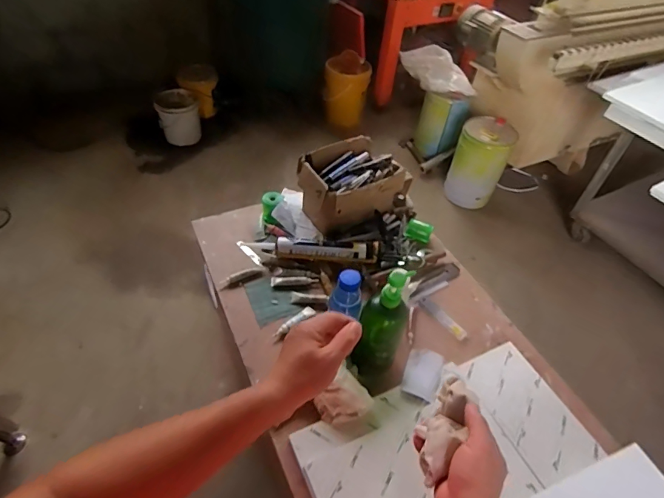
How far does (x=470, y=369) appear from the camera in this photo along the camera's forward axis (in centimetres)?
88.7

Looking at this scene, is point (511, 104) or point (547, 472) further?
point (511, 104)

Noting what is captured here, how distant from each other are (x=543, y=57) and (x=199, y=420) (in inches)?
97.69

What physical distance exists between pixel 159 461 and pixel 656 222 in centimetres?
259.1

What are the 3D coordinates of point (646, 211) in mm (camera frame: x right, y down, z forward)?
(1638, -193, 2209)

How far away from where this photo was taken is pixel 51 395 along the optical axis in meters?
1.70

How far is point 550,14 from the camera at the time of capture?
7.046 feet

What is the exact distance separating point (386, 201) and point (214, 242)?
483 millimetres

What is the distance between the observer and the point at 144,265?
2139 mm

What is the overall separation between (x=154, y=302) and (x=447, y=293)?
147.6 cm

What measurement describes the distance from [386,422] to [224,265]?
21.55 inches

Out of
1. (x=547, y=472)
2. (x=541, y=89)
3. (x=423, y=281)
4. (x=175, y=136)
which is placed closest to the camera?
(x=547, y=472)

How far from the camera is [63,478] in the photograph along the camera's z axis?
1.222 ft

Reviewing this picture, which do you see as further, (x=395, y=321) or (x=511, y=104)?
(x=511, y=104)

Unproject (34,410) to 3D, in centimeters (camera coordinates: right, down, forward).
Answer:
(-118.6, 64.5, 166.3)

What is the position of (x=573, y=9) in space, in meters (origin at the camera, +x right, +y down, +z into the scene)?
(1.206, -1.197, 2.119)

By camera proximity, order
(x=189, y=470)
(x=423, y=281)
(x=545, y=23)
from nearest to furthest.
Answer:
(x=189, y=470)
(x=423, y=281)
(x=545, y=23)

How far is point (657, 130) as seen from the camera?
5.984 feet

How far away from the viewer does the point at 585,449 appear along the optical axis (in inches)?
31.25

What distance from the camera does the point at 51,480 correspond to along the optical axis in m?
0.37

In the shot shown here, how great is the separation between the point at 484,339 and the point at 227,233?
2.290 ft

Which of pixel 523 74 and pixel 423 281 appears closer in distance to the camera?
pixel 423 281

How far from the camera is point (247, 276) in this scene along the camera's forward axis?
103.2cm
